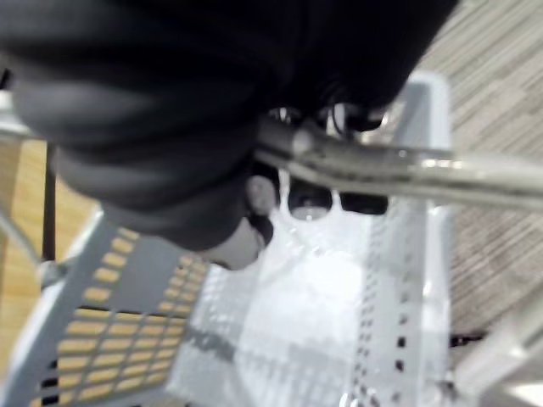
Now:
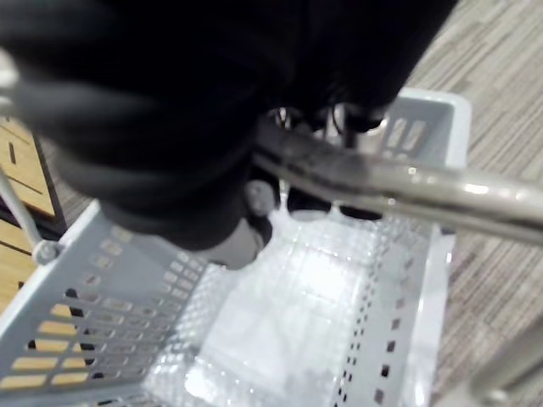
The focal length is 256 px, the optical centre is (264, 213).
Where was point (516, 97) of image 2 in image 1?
out of view
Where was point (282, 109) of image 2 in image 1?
on the gripper
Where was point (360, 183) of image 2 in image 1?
moved
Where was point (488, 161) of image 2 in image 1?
out of view
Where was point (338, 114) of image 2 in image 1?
on the gripper
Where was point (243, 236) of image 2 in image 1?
on the gripper
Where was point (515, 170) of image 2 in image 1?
out of view
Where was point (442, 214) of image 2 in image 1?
on the gripper
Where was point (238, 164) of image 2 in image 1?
on the gripper
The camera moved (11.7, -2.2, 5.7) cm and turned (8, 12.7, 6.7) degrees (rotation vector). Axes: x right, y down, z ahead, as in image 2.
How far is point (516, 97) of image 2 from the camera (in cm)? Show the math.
Same point in image 1: out of view, so can't triangulate
Estimated depth ≈ 54.1 cm
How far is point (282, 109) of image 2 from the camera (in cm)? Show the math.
Same point in image 1: it moves with the camera, so can't triangulate
Estimated depth ≈ 8.8 cm
